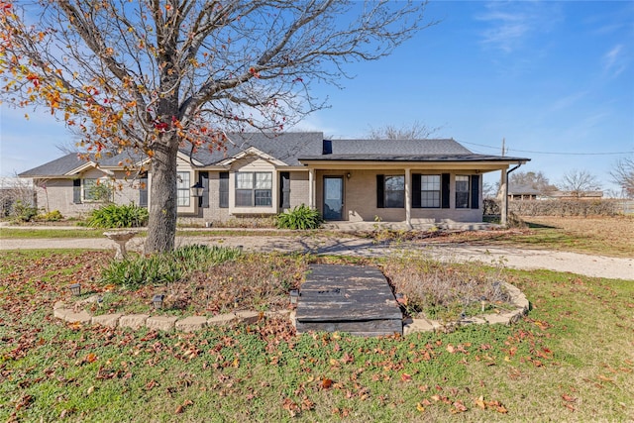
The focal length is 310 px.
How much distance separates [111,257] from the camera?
6934mm

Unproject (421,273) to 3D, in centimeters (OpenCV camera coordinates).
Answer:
(158, 94, 461)

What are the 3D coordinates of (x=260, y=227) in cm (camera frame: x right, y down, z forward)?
(-258, 72, 1384)

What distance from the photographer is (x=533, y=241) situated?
1045 cm

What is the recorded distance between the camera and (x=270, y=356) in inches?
119

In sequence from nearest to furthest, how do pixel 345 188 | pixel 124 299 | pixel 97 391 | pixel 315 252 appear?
1. pixel 97 391
2. pixel 124 299
3. pixel 315 252
4. pixel 345 188

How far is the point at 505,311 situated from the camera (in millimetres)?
3836

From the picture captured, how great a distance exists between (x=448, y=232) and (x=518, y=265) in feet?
18.9

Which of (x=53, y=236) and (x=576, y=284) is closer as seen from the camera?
(x=576, y=284)

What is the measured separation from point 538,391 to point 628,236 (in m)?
14.4

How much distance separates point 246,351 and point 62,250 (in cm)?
802

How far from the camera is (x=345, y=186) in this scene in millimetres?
14875

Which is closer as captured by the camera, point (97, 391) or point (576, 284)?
point (97, 391)

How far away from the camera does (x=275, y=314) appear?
3.71 metres

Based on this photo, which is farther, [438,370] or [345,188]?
[345,188]

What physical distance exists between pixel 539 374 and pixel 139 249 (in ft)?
27.4

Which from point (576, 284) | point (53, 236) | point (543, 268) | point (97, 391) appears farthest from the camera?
point (53, 236)

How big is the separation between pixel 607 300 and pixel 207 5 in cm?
805

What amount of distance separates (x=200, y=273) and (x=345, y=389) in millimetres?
2982

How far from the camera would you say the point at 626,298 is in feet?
15.6

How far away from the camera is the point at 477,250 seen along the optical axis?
28.5 ft

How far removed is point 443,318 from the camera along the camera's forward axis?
358 cm

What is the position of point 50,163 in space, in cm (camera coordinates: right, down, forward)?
(-1630, -290, 1866)
